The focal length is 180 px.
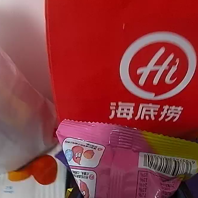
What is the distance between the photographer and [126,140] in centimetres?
9.6

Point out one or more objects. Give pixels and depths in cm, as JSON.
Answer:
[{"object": "pink-and-yellow snack packet", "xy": [134, 184], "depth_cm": 8.6}, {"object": "red Haidilao paper bag", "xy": [149, 51], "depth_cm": 17.1}]

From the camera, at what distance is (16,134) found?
8.16 inches

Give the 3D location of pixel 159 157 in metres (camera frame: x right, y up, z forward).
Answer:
(0.033, -0.031, 0.092)

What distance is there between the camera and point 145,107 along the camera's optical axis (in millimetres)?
220

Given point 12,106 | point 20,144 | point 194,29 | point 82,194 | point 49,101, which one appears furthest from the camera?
point 49,101

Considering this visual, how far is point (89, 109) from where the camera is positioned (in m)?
0.221

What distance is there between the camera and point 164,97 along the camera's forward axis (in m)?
0.208

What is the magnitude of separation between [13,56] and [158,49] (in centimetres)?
21.6

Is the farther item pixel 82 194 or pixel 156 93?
pixel 156 93

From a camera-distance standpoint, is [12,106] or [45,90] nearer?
[12,106]

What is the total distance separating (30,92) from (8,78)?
0.142 feet

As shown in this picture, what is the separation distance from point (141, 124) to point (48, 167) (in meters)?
0.151

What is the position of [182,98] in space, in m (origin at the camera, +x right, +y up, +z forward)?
(0.101, 0.003, 0.209)

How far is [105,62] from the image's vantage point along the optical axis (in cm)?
17.9

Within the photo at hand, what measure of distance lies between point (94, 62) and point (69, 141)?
100 millimetres

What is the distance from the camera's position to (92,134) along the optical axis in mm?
99

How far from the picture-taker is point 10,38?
0.246 metres
